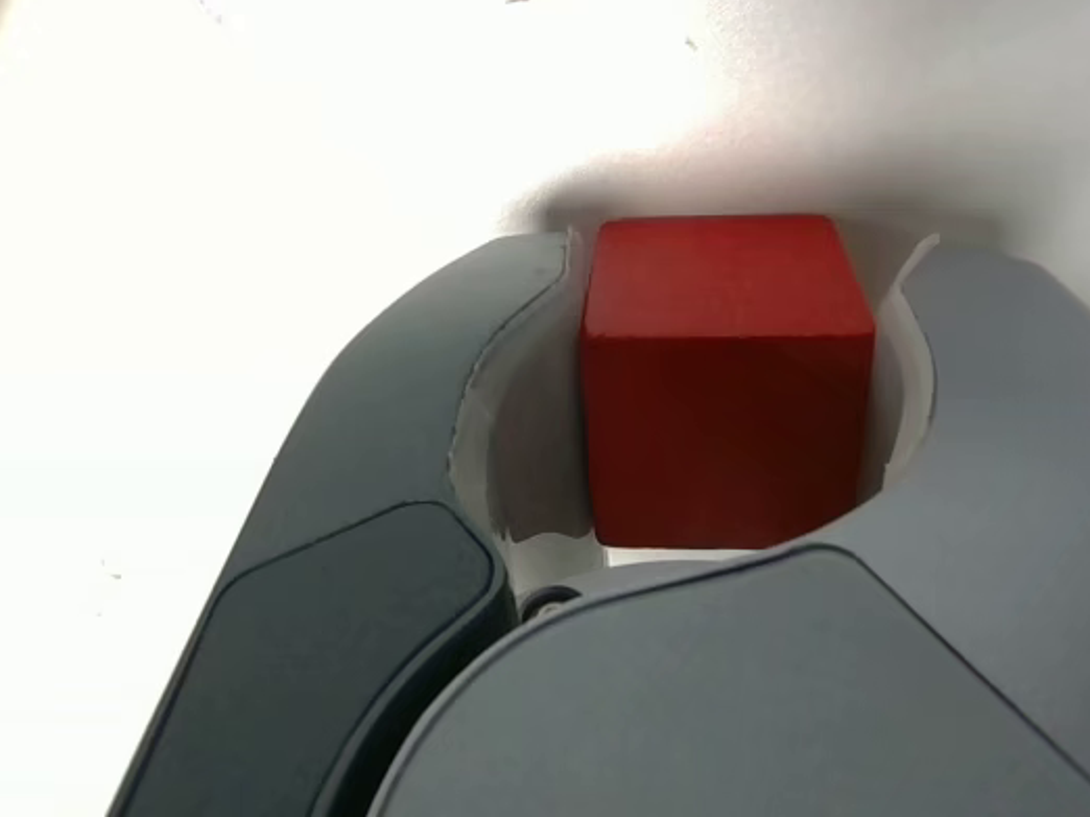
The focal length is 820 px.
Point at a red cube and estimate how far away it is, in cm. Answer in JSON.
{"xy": [725, 335], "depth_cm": 10.8}
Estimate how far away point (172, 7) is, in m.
0.135
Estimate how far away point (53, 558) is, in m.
0.213
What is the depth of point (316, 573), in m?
0.070
